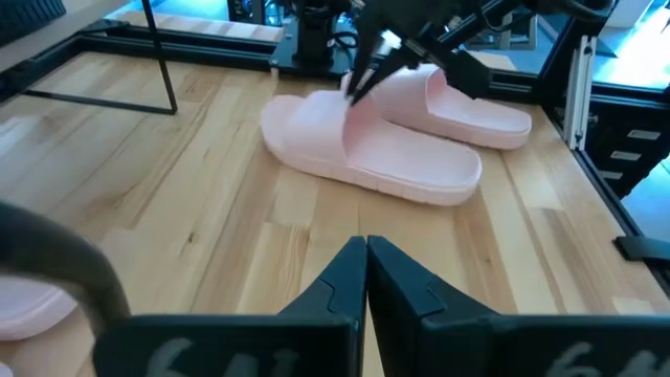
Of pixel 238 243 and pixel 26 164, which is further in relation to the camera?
pixel 26 164

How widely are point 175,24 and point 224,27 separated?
8.8 centimetres

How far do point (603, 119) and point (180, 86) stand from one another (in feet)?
2.132

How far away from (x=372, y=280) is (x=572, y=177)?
0.426m

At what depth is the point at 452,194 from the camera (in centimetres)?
33.4

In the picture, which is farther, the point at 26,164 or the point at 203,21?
the point at 203,21

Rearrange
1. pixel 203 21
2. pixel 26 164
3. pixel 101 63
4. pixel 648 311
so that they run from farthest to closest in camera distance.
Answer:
pixel 203 21
pixel 101 63
pixel 26 164
pixel 648 311

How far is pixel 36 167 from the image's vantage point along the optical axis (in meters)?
0.344

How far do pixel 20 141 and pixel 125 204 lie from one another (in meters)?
0.168

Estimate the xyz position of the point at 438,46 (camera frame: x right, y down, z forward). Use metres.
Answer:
(0.090, -0.129, 0.300)

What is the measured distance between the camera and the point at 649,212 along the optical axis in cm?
156.3

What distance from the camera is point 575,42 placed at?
1.508ft

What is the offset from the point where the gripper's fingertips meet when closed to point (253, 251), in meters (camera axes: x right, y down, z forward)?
(-0.083, 0.033, 0.184)

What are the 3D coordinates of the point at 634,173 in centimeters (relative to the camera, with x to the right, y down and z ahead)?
(52.5, -3.3, 59.1)

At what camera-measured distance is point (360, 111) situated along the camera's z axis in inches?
15.56

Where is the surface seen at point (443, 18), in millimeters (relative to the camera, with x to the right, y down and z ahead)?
(79, -129, 250)

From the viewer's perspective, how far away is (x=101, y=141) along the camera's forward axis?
1.247ft

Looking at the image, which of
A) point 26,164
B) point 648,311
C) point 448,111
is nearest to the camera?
point 648,311

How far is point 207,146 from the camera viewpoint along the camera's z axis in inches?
15.38

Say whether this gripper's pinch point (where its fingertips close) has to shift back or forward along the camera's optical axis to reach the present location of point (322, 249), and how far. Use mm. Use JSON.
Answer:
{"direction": "forward", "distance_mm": 192}

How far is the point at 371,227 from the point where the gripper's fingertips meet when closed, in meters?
0.216

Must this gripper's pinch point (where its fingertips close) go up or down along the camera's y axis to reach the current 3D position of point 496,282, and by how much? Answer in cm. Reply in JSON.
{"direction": "down", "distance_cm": 5.9}

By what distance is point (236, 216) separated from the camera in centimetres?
32.1

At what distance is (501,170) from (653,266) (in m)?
0.166

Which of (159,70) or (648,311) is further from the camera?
(159,70)

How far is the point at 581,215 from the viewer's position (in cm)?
36.1

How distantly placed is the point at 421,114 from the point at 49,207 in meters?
0.410
